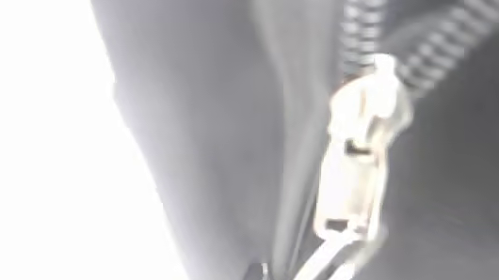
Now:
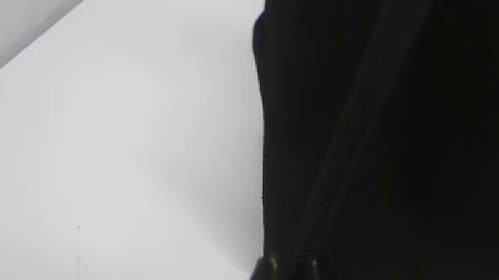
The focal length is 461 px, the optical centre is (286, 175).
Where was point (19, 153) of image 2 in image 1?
out of view
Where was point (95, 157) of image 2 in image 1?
out of view
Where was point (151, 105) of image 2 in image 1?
out of view
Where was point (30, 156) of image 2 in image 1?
out of view
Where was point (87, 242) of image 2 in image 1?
out of view
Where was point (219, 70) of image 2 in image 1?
out of view
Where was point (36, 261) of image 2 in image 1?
out of view
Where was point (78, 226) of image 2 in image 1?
out of view
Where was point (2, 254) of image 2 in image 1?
out of view
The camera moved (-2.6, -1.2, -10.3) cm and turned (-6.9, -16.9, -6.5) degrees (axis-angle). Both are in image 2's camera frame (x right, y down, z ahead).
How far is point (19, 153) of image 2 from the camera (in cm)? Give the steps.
Same point in image 1: out of view, so can't triangulate
Estimated depth ≈ 30.6 cm
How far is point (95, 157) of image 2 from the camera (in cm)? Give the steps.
Same point in image 1: out of view, so can't triangulate
Estimated depth ≈ 29.6 cm
